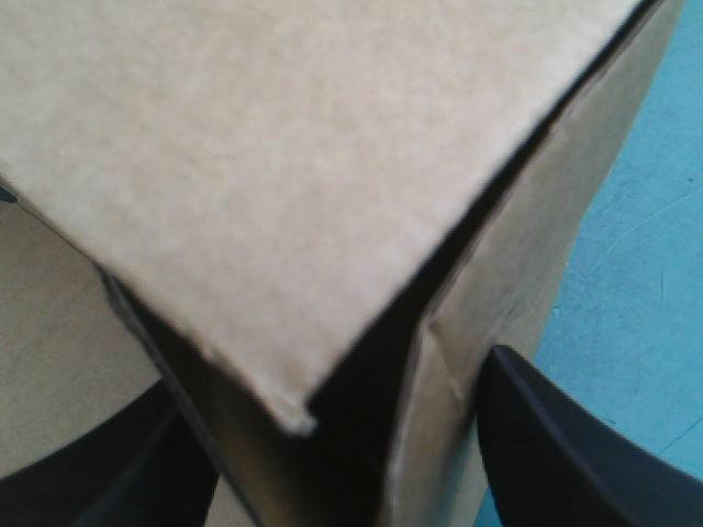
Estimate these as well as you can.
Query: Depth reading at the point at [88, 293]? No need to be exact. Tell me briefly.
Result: That's 286 millimetres.
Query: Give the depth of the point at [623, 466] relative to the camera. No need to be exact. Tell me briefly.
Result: 75 millimetres.
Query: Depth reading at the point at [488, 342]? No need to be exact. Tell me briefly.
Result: The depth is 115 millimetres.
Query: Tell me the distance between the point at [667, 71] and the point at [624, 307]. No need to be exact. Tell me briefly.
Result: I get 133 millimetres.
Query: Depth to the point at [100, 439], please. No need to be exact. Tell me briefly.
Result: 79 millimetres or so.
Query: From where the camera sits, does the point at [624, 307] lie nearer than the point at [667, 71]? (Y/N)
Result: Y
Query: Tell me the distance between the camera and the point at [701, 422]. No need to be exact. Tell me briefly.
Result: Roughly 220 millimetres.
